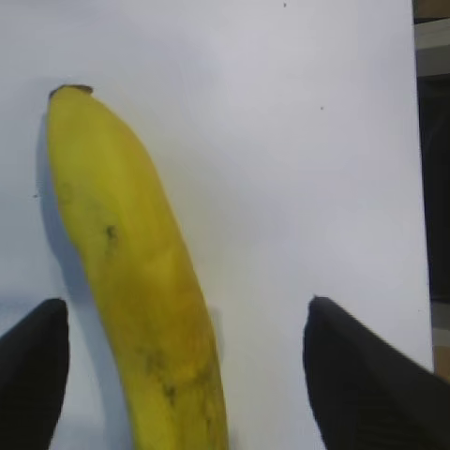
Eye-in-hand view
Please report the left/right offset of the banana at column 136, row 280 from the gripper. It comes to 0.6 inches to the left.
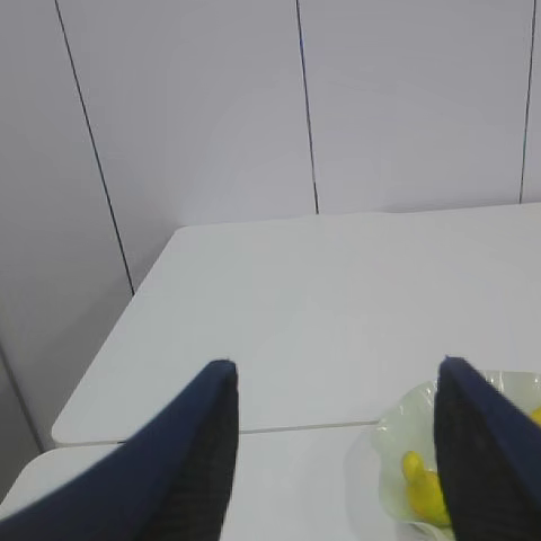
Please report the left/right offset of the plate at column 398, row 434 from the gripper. It comes to 2.3 inches to the right.
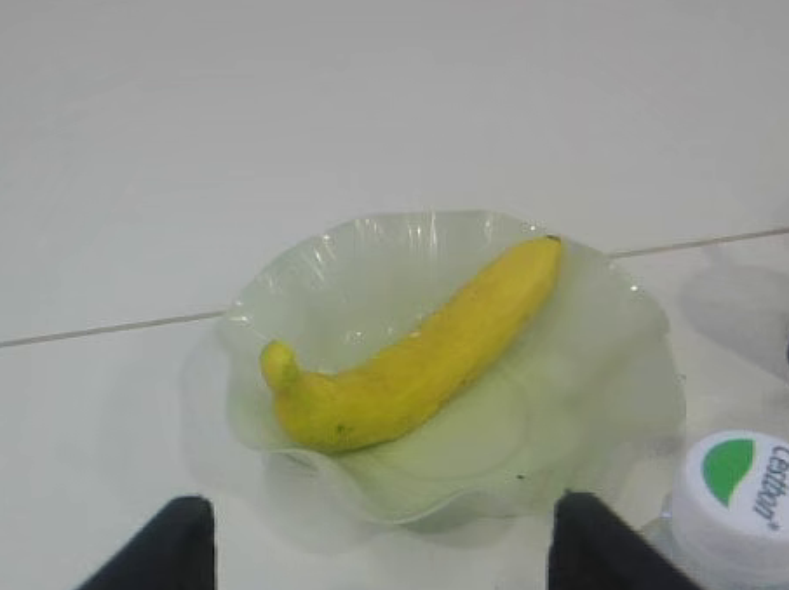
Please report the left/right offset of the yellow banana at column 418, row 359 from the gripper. It comes to 0.8 inches to the right.
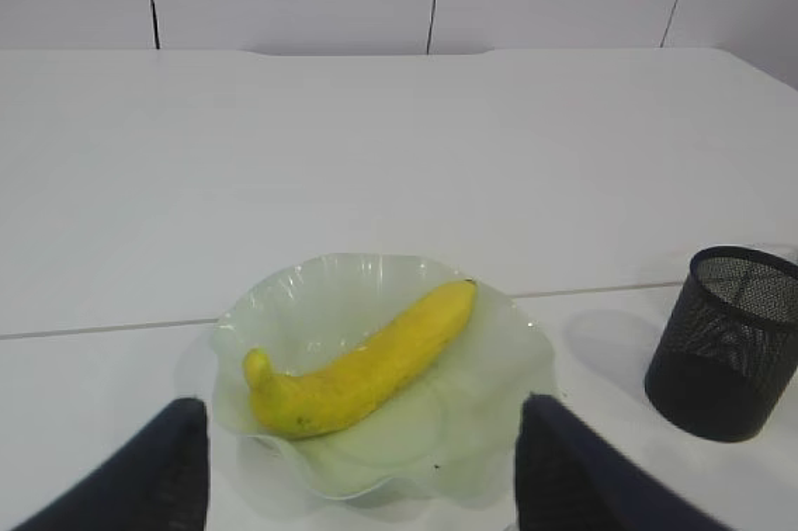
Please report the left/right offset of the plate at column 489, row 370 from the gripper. It comes to 3.6 inches to the right.
